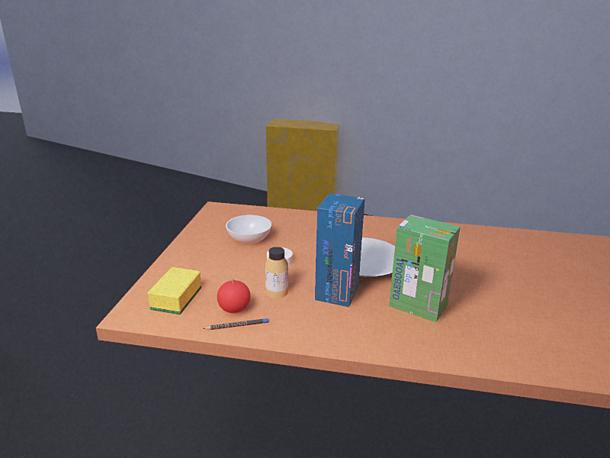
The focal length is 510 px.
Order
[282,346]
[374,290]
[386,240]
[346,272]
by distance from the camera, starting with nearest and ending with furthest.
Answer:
[282,346] → [346,272] → [374,290] → [386,240]

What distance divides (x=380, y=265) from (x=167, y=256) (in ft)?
1.513

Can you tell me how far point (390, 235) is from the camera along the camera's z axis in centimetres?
122.5

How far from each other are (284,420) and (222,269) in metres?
1.066

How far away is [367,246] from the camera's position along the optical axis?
1147 mm

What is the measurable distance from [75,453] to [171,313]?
119.3 cm

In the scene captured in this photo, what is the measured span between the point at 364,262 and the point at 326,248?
20.4 centimetres

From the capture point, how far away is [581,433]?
188.9 centimetres

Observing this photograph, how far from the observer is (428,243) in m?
0.867

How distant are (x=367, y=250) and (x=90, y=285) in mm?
2065

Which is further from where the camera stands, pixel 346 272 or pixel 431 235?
pixel 346 272

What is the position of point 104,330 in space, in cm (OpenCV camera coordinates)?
(-34.8, 17.7, 89.4)

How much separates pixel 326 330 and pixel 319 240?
158 millimetres

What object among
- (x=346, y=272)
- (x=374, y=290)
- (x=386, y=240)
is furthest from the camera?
(x=386, y=240)

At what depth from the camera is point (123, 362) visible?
2.201m

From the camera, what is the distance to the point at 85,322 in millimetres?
2446

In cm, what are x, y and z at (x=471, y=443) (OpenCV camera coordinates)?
(59.8, 77.0, 184.2)

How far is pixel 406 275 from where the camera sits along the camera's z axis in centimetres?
91.5

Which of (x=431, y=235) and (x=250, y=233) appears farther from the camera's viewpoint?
(x=250, y=233)

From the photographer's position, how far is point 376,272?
106.5 cm

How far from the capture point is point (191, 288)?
3.144 feet

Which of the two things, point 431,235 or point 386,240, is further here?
point 386,240

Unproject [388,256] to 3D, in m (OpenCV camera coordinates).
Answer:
(0.181, 0.059, 1.114)
